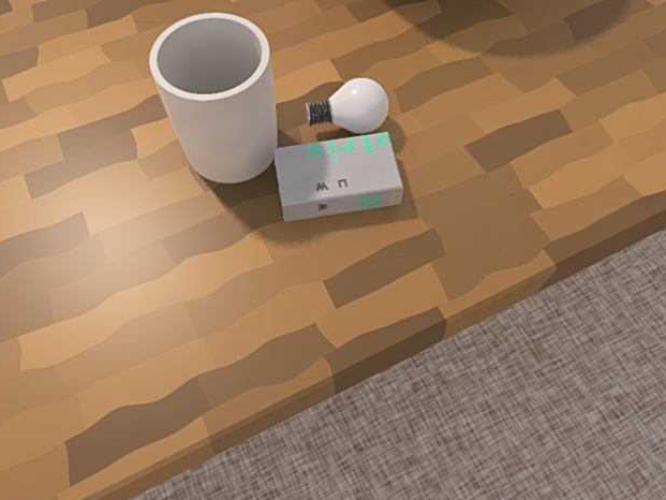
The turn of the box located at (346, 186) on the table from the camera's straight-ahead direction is 81 degrees.
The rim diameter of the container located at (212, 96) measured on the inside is 4.4 cm.
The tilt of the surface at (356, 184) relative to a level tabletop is 0 degrees.
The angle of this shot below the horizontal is 62 degrees.
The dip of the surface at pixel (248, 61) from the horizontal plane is 89 degrees.
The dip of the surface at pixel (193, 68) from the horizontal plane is 89 degrees.
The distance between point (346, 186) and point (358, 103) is 4.3 cm.
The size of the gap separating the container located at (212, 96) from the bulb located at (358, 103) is 1.5 cm.
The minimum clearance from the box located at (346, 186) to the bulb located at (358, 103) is 0.6 cm.
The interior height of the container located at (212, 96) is 5.6 cm.
